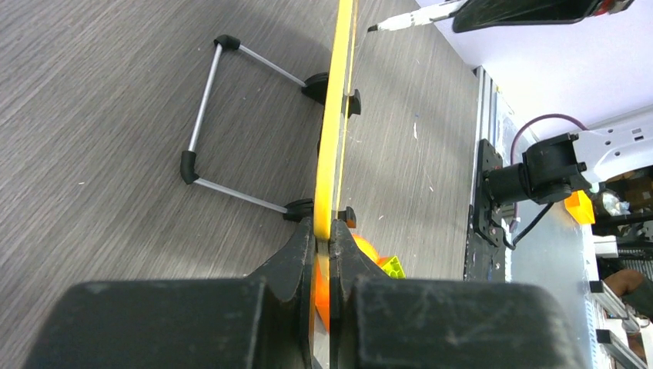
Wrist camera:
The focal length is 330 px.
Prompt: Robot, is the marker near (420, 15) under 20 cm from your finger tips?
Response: yes

